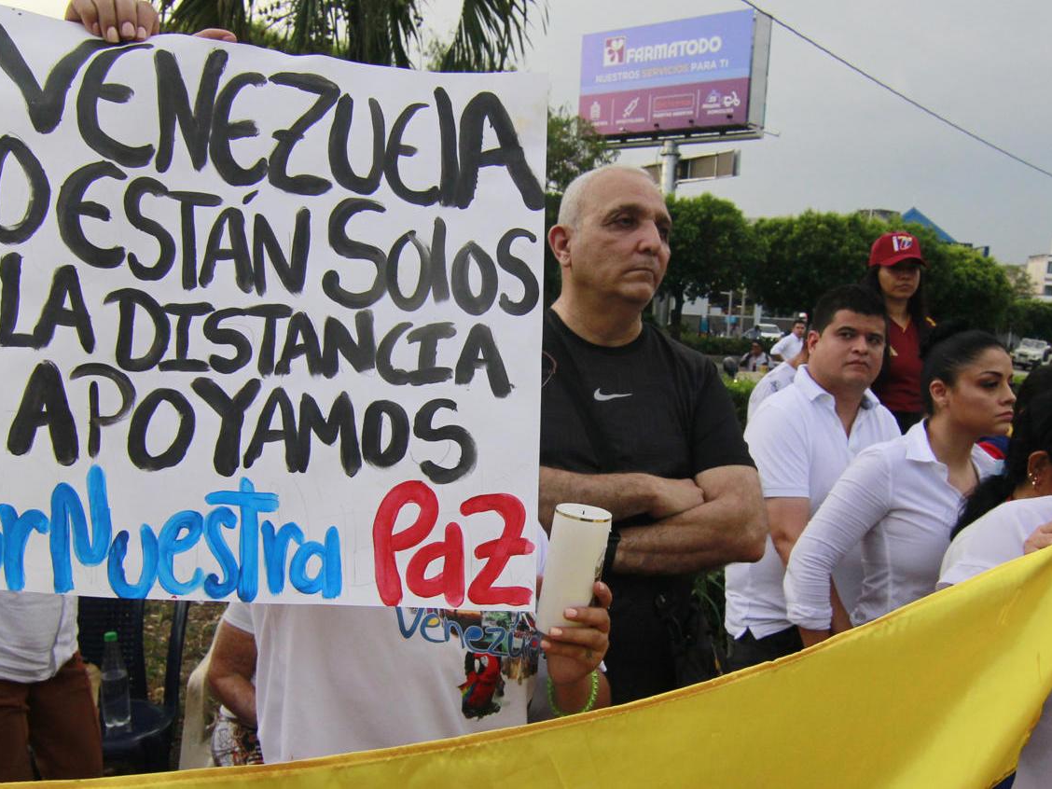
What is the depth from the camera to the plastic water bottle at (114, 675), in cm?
334.4
